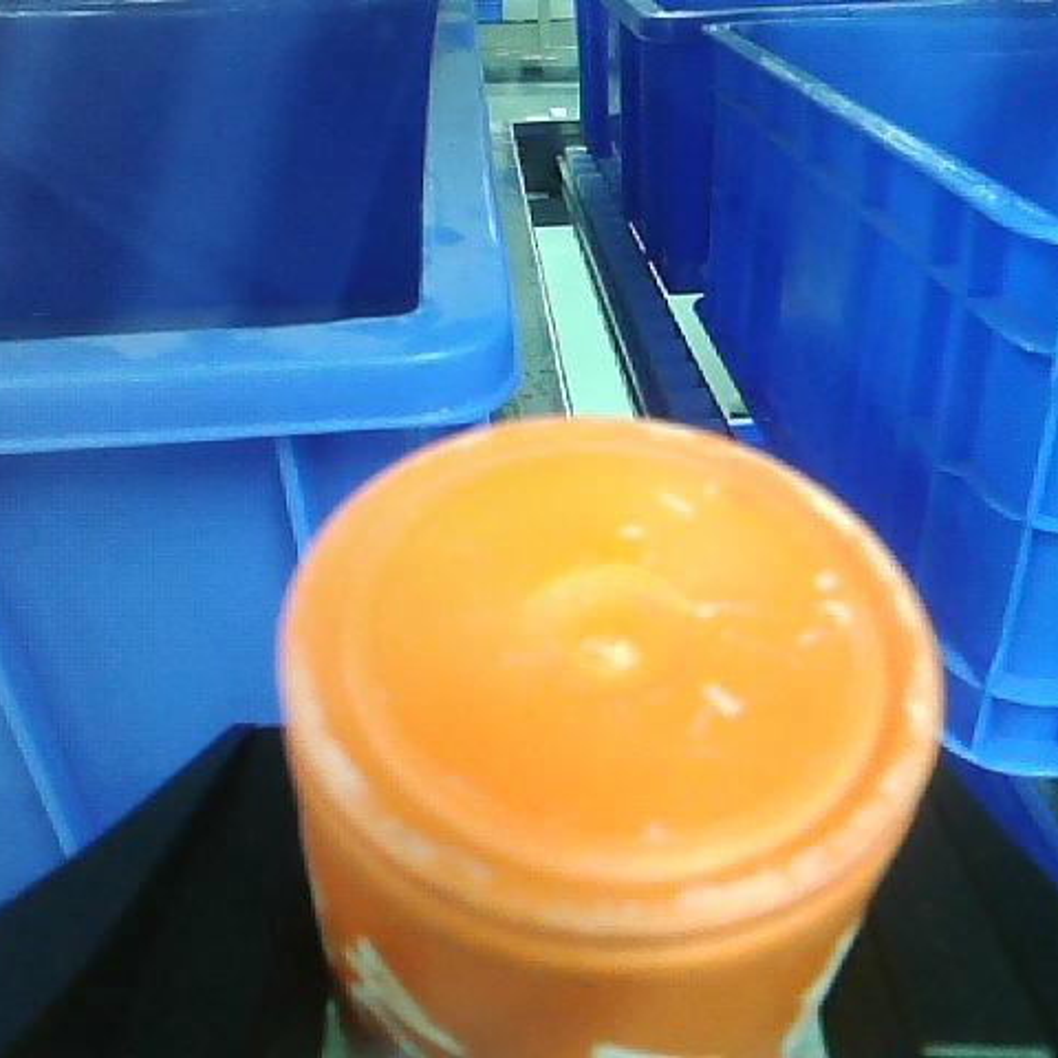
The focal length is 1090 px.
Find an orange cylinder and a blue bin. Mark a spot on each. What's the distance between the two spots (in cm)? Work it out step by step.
Orange cylinder: at (611, 682), depth ≈ 7.7 cm
Blue bin: at (992, 307), depth ≈ 27.4 cm
Difference across the image ≈ 12.0 cm
Depth difference = 27.4 − 7.7 = 19.7 cm
Straight-line distance = √(difference across the image² + depth difference²) = √(12.0² + 19.7²) = 23.1 cm
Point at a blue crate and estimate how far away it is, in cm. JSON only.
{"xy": [102, 501], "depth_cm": 20.5}
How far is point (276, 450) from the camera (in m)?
0.195
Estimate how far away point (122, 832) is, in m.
0.095
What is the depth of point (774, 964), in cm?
7.2
